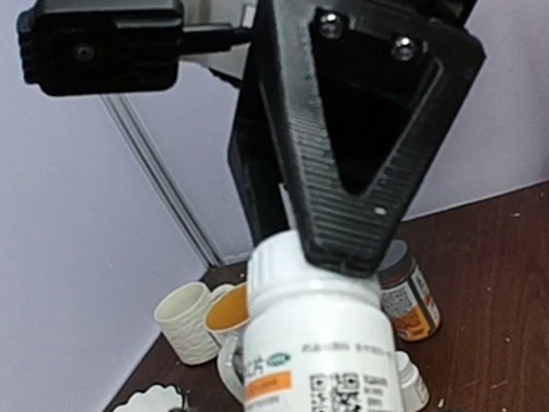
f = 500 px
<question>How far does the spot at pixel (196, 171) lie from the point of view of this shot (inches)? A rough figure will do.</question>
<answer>38in.</answer>
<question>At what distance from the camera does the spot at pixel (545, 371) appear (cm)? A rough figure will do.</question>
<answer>39cm.</answer>
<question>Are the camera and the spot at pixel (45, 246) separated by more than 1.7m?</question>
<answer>No.</answer>
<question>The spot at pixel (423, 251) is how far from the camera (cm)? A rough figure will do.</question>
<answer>67cm.</answer>
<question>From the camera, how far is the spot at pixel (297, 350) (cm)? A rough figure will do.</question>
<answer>9cm.</answer>
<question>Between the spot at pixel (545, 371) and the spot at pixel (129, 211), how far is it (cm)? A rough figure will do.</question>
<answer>75cm.</answer>
